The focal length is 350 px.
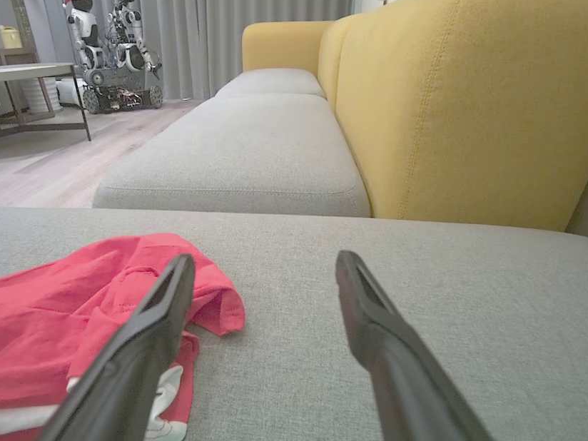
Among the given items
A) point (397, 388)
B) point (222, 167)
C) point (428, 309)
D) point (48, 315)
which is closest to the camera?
point (397, 388)

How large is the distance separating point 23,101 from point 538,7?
346.1cm

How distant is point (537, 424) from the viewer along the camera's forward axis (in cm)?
22.1

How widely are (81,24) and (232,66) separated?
1436 mm

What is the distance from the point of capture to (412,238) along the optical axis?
1.402ft

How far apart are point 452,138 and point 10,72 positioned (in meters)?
2.22

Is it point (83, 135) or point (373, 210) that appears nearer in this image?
point (373, 210)

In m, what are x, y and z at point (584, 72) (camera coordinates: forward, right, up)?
(0.506, 0.393, 0.200)

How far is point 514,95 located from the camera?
20.51 inches

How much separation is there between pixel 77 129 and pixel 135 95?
32.23 inches

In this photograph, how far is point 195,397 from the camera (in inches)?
8.69

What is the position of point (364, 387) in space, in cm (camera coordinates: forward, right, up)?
(23.5, 4.7, -11.2)

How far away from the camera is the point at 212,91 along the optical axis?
3685mm

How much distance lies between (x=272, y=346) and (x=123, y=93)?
11.252 ft

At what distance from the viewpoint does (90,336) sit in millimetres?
188

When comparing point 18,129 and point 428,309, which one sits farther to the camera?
point 18,129

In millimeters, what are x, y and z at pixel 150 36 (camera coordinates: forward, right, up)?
(3440, -1433, 1843)

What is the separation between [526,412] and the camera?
0.746 ft

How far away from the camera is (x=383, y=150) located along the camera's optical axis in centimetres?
67.2

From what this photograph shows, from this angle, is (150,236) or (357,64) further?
(357,64)

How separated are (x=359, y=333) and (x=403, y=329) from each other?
0.01 m

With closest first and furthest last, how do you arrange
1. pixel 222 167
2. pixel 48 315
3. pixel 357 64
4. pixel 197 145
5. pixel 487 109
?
1. pixel 48 315
2. pixel 487 109
3. pixel 222 167
4. pixel 197 145
5. pixel 357 64

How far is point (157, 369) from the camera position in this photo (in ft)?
0.25
